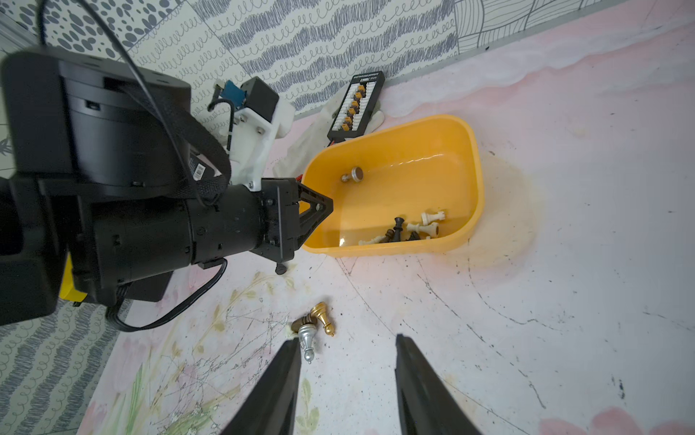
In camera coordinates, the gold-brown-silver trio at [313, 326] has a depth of 13.1 in.
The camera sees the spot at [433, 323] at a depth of 10.9 in.
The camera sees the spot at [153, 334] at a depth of 20.1 in.
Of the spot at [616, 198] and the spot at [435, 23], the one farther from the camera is the spot at [435, 23].
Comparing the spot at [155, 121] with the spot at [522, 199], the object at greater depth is the spot at [522, 199].
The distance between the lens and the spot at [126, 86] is 4.6 in.
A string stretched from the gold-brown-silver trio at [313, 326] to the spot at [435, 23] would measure 19.2 in.
